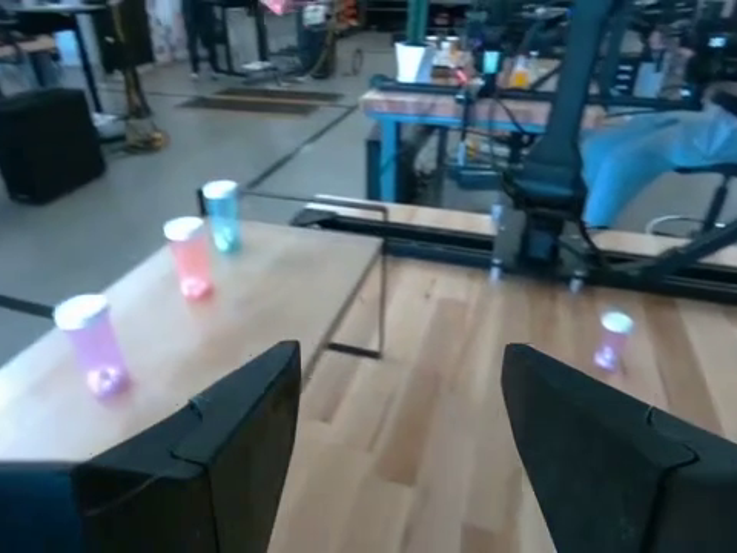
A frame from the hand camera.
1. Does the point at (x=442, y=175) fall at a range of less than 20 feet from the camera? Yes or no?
Yes
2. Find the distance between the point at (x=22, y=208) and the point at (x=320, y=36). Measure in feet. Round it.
Around 13 feet
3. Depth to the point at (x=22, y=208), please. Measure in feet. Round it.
Around 10 feet
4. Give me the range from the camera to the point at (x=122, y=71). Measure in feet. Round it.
Around 14 feet
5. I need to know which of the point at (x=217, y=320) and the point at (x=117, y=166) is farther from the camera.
The point at (x=117, y=166)
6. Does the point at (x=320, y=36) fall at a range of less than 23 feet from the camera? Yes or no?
Yes
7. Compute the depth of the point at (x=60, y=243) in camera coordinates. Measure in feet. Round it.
Around 8 feet
